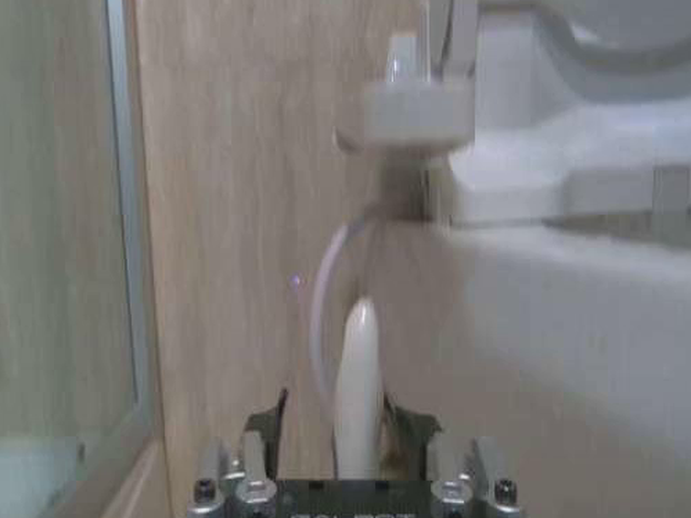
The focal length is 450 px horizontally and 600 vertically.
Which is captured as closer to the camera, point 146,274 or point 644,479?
point 644,479

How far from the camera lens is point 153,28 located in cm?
65.8

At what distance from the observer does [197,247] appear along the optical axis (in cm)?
66.1

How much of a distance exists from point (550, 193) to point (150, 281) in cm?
54.0

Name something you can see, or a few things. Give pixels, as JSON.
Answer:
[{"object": "slim white handle", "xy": [356, 363]}]

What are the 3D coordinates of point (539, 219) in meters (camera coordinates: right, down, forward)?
(0.159, -0.024, 0.379)

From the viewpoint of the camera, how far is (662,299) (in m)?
0.200

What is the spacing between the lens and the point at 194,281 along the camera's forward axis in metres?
0.660

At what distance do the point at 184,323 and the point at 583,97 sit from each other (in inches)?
21.63

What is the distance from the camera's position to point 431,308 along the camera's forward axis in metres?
0.391

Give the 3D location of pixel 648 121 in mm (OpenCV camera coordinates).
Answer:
(276, -94, 425)

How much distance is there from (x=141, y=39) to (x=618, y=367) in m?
0.676

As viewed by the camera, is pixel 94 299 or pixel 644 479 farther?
pixel 94 299

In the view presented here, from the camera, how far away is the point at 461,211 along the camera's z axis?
38.2 cm

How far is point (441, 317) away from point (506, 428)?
97 mm

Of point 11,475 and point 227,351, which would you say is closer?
point 11,475

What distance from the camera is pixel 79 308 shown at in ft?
1.816

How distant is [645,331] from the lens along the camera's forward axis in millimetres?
206
